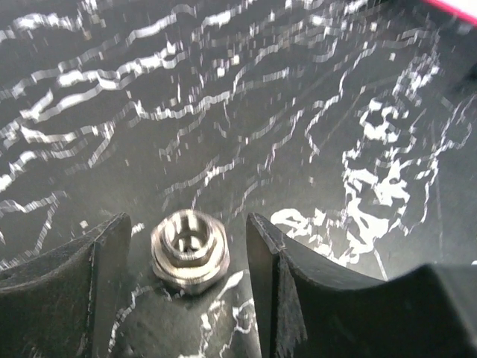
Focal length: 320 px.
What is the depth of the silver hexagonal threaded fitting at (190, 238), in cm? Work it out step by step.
Real size ≈ 4.6 cm
Edge pixels: (190, 209), (190, 294)
Apparent size = 294 - 209 = 85 px
Distance = focal length × real size / apparent size = 320 × 4.6 / 85 = 17.3 cm
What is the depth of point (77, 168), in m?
0.226
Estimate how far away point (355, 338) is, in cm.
5.1
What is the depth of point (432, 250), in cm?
19.4
